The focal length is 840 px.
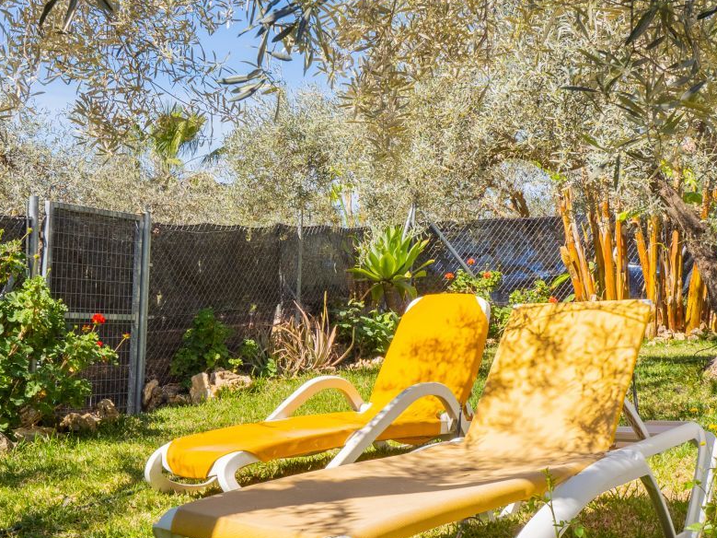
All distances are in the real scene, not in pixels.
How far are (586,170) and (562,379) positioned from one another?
4.23m

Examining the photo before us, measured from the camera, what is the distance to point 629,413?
154 inches

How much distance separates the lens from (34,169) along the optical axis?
15.4 meters

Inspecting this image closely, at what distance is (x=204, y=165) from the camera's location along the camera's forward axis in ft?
63.0

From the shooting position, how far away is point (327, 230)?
10.9 meters

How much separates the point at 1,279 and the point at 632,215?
21.0 ft

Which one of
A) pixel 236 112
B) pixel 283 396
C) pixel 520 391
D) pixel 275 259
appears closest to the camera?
pixel 236 112

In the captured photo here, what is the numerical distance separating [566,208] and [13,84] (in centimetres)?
973

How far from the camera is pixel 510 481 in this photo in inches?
125

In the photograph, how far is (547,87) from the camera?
7.27 m

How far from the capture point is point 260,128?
15.6 metres

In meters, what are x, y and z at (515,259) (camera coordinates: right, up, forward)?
(2.36, 0.15, 12.99)

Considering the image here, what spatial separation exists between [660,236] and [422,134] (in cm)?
406

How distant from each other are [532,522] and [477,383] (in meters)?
5.68

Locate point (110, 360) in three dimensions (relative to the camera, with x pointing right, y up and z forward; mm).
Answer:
(-2116, -785, 6974)

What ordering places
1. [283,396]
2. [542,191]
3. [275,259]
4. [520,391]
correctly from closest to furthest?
[520,391] < [283,396] < [275,259] < [542,191]

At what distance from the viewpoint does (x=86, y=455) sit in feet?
18.8

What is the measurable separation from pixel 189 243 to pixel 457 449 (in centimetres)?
548

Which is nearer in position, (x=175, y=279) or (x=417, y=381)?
(x=417, y=381)

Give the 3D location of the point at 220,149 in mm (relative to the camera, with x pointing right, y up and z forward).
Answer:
(-2933, 2532, 17499)

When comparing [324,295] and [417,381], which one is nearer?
[417,381]

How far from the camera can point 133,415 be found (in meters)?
7.51
